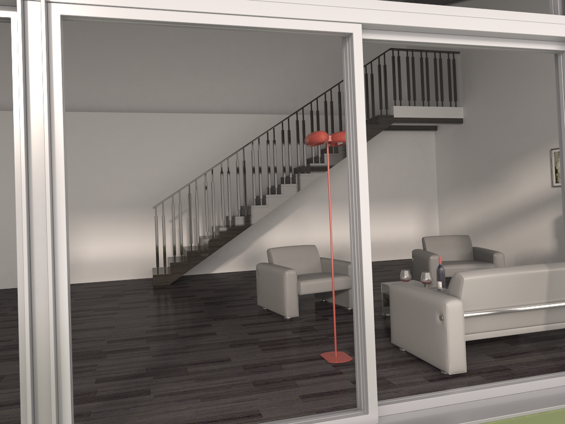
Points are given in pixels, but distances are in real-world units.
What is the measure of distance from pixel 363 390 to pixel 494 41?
7.33 ft

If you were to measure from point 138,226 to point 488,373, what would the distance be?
267 inches

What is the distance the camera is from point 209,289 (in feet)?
24.1

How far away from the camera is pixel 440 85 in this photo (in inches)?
373

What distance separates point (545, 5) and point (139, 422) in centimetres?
796

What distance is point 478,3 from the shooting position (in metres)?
9.03

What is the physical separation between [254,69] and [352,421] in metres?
8.85

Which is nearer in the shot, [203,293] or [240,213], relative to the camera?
[203,293]

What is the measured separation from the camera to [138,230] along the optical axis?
882 centimetres

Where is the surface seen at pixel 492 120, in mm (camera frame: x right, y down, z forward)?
(3762, -1294, 8739)

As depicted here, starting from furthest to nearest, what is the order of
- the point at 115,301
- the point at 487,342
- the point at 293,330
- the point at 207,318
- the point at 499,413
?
the point at 115,301 → the point at 207,318 → the point at 293,330 → the point at 487,342 → the point at 499,413

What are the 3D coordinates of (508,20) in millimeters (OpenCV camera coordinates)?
(1376, -1050, 2971)

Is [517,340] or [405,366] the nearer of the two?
[405,366]

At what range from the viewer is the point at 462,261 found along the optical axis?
623 cm

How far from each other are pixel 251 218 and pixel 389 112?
3.37 meters

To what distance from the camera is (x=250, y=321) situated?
524 cm

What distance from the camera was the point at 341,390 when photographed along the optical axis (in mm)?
3207

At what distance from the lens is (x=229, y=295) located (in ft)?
22.3

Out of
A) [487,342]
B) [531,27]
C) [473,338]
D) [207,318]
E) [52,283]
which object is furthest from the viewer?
[207,318]

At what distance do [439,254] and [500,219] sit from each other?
264 centimetres

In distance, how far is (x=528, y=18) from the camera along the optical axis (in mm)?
3011

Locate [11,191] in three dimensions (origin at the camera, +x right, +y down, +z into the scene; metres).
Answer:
(-4.59, -0.03, 8.29)

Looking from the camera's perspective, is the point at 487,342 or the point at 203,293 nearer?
the point at 487,342
